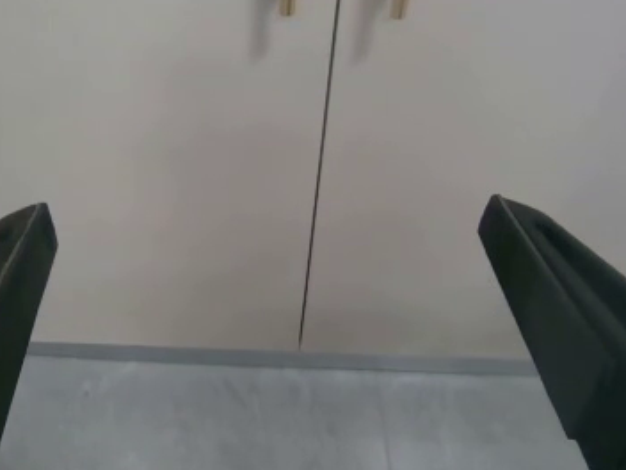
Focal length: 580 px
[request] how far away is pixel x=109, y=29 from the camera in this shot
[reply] 0.428 m.
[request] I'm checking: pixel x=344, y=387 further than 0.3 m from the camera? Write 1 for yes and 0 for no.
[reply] 1
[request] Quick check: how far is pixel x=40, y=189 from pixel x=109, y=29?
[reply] 0.183 m.
